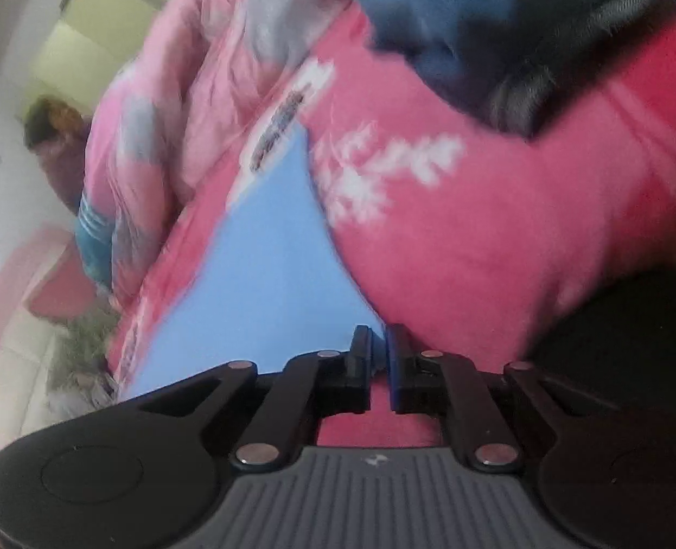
Tell me the distance between the surface at (355,301) and the surface at (563,269). Answer in a sentence.
=> The estimated distance from the surface at (563,269) to the surface at (355,301) is 9.5 cm.
Which is more close to camera, the surface at (136,11) or the surface at (555,165)? Answer in a sentence.
=> Comparing the surface at (136,11) with the surface at (555,165), the nearer to the camera is the surface at (555,165).
How far does the camera sit from the surface at (40,129)? Answer in a sentence.
=> The distance from the camera to the surface at (40,129) is 108.3 cm.
Depth of the surface at (563,269) from the viewer? Answer in a sentence.
=> From the lens, the surface at (563,269) is about 11.5 cm away.
